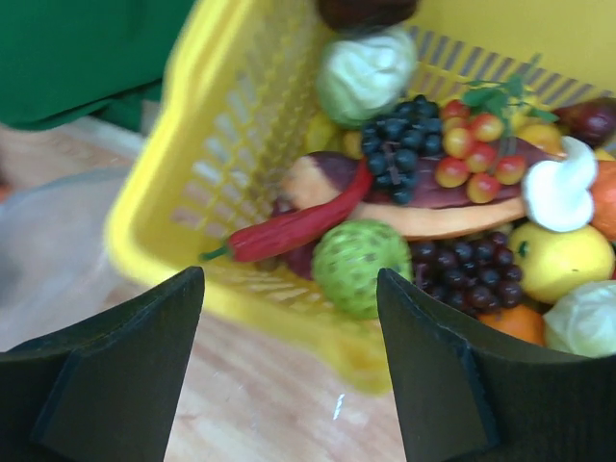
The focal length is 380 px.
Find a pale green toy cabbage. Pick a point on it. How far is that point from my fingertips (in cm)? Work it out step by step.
Where the fingertips would meet: at (288, 277), depth ≈ 14.9 cm
Pale green toy cabbage: at (364, 76), depth ≈ 31.6 cm
Forward = object depth - fingertip depth = 31.6 - 14.9 = 16.7 cm
Right of the fingertips ≈ 5.7 cm
Down from the fingertips ≈ -14.8 cm
Straight-line distance = √(forward² + right² + down²) = √(16.7² + 5.7² + (-14.8)²) = 23.0 cm
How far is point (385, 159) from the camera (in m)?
0.307
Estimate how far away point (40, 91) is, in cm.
34.0
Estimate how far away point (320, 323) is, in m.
0.174
